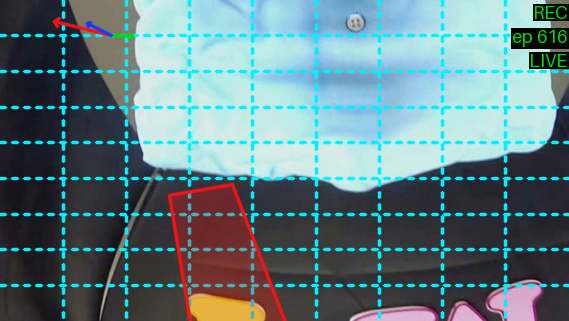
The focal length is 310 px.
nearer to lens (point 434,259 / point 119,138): point 434,259
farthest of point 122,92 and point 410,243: point 410,243
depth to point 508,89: 0.173 m
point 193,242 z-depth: 0.640 m
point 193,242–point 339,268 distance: 0.315 m
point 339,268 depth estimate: 0.533 m
